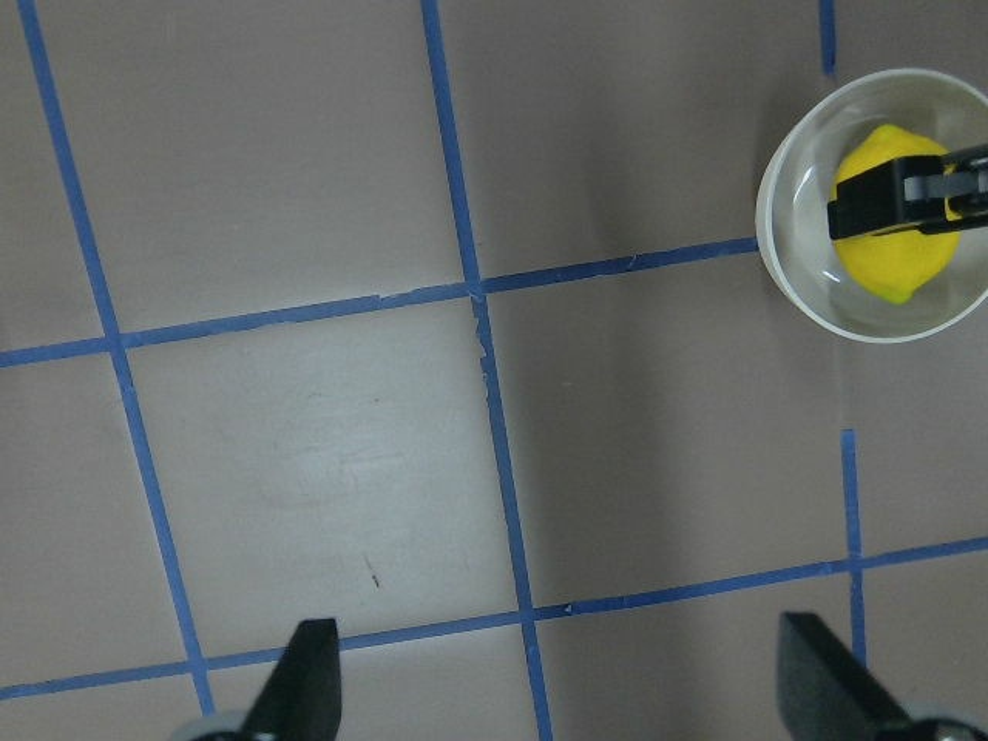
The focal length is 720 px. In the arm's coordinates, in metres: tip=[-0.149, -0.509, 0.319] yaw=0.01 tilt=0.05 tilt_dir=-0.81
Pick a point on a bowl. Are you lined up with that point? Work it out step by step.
Bowl: pixel (923, 101)
Where the gripper would land: (502, 386)
Error right in the picture ≈ 0.242 m
Error up in the picture ≈ 0.169 m
Picture right, in the arm's axes = (cos(yaw), sin(yaw)) = (cos(0.01), sin(0.01)) = (1.000, 0.010)
Picture up, in the arm's axes = (-sin(yaw), cos(yaw)) = (-0.010, 1.000)
Move = error right × picture right + error up × picture up = 0.242 × (1.000, 0.010) + 0.169 × (-0.010, 1.000) = (0.240, 0.171) m
Target = tip + move = (-0.149, -0.509) + (0.240, 0.171) = (0.091, -0.338) m
Distance to move = √(0.240² + 0.171²) = 0.295 m
Lined up (within 0.02 m)? 0.295 ≥ 0.02, so no
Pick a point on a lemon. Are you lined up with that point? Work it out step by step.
Lemon: pixel (889, 266)
Where the gripper would land: (502, 386)
Error right in the picture ≈ 0.225 m
Error up in the picture ≈ 0.076 m
Picture right, in the arm's axes = (cos(yaw), sin(yaw)) = (cos(0.01), sin(0.01)) = (1.000, 0.010)
Picture up, in the arm's axes = (-sin(yaw), cos(yaw)) = (-0.010, 1.000)
Move = error right × picture right + error up × picture up = 0.225 × (1.000, 0.010) + 0.076 × (-0.010, 1.000) = (0.224, 0.078) m
Target = tip + move = (-0.149, -0.509) + (0.224, 0.078) = (0.075, -0.431) m
Distance to move = √(0.224² + 0.078²) = 0.237 m
Lined up (within 0.02 m)? 0.237 ≥ 0.02, so no
